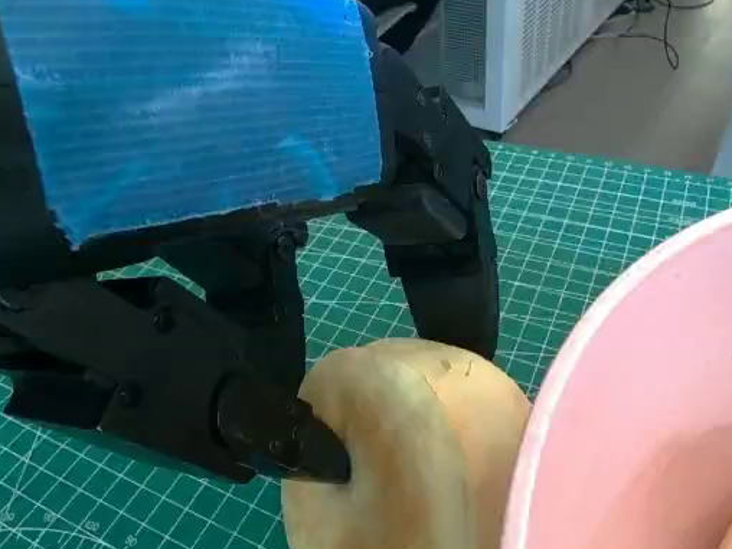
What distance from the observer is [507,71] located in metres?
1.53

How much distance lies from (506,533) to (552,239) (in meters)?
0.20

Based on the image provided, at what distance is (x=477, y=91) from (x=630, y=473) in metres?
1.62

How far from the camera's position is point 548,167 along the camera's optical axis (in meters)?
0.29

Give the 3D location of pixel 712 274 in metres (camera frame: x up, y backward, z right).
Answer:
(0.000, -0.113, 0.071)

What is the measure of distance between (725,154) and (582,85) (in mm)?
616

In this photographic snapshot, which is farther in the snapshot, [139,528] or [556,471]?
[139,528]

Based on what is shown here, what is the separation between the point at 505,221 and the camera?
265 mm

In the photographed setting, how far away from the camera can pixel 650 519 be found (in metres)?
0.12

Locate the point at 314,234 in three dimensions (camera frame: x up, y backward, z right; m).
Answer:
(0.019, -0.274, -0.024)

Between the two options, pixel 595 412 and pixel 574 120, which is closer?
pixel 595 412

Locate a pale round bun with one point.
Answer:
(401,486)

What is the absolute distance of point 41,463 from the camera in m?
0.20

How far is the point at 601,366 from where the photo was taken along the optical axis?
9.5 cm

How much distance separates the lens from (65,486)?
7.39 inches

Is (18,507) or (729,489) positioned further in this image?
(18,507)

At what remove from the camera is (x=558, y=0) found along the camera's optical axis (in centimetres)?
163.5
